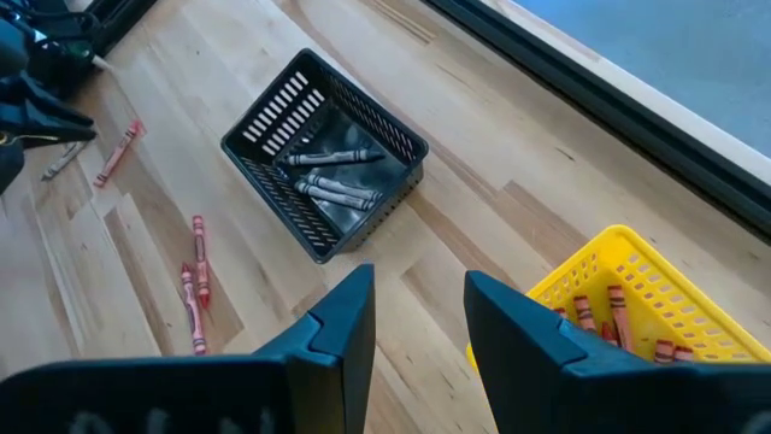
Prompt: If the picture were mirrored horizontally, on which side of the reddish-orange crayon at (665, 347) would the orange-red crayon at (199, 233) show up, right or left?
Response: right

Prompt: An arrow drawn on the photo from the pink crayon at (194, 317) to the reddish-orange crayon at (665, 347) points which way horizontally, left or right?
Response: right

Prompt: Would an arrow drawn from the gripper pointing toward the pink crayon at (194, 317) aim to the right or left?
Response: left

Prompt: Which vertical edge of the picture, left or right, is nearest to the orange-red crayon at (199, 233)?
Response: left

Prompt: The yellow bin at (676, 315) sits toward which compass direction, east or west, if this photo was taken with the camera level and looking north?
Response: east

